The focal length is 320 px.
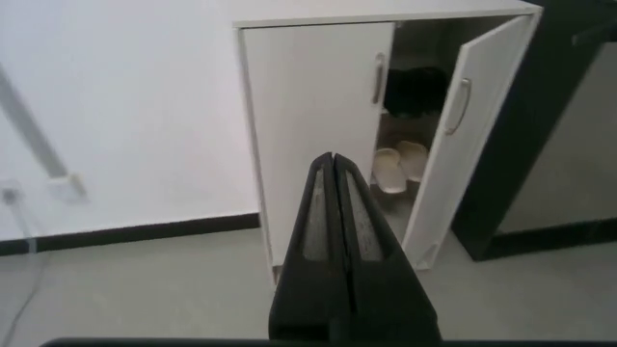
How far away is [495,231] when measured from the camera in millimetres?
830

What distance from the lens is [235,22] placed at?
41.7 cm

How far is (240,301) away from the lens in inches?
33.96

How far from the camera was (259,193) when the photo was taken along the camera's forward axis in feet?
1.996

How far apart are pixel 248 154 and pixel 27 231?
2.261 ft

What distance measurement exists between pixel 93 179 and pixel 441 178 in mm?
862

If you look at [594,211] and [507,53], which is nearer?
[507,53]

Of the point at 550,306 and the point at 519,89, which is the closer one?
the point at 519,89

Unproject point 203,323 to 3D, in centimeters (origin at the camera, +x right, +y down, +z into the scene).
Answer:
(-26.7, 37.5, 81.8)

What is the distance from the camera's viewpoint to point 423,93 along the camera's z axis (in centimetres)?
65.6

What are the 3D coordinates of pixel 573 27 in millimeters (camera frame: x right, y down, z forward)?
(492, -279, 583)

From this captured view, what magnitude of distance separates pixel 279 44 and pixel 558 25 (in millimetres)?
562

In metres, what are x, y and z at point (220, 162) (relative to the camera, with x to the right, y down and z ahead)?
(-0.236, -0.043, 0.864)

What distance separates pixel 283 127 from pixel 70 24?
0.483m

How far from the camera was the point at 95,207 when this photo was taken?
0.901 metres

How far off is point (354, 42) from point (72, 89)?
2.052 feet

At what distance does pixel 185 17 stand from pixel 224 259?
64.8 centimetres

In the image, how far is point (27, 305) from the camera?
2.813 ft

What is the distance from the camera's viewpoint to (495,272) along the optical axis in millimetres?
935

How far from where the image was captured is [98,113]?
0.733 m

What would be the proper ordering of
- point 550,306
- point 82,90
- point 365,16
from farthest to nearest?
point 550,306, point 82,90, point 365,16

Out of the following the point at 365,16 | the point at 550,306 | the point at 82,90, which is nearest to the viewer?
the point at 365,16

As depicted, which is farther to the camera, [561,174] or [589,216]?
[589,216]
